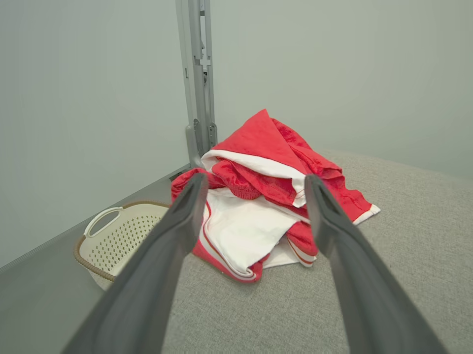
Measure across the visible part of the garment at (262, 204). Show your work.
Actual size ≈ 20.3 cm
Opposite edges: (199, 256), (323, 157)
Apparent size = sqrt((323 - 199)^2 + (256 - 157)^2) = 159 px
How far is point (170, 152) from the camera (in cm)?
95.1
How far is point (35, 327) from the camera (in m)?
0.511
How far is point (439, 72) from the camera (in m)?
0.611
